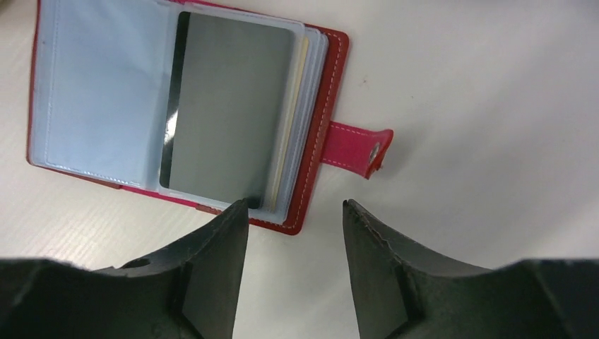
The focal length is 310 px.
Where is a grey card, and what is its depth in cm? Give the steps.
Location: (227, 95)
Endpoints: (208, 198), (238, 21)
Size in the image = √((238 − 208)² + (198 − 21)²) = 180 px
Physical size ≈ 8.9 cm
Depth = focal length × physical size / size in the image = 310 × 8.9 / 180 = 15.3 cm
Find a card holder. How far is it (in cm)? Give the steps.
Location: (104, 81)
Endpoints: (32, 68), (386, 149)
Size in the image = √((386 − 32)² + (149 − 68)²) = 363 px
Physical size ≈ 18.9 cm
Depth = focal length × physical size / size in the image = 310 × 18.9 / 363 = 16.1 cm
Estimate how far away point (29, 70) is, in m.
0.167
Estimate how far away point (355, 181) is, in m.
0.156
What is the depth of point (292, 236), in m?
0.164
